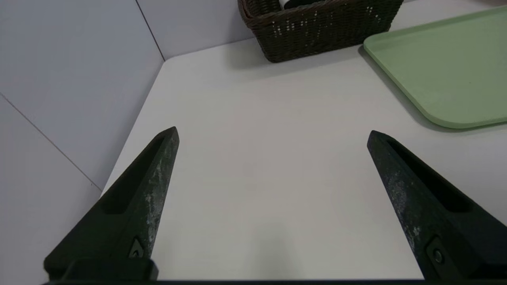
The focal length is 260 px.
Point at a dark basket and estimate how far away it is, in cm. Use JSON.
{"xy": [309, 30], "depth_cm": 44.0}
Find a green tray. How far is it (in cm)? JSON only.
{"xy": [442, 56], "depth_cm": 38.8}
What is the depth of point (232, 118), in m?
0.397
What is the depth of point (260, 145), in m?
0.339
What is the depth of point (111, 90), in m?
0.427
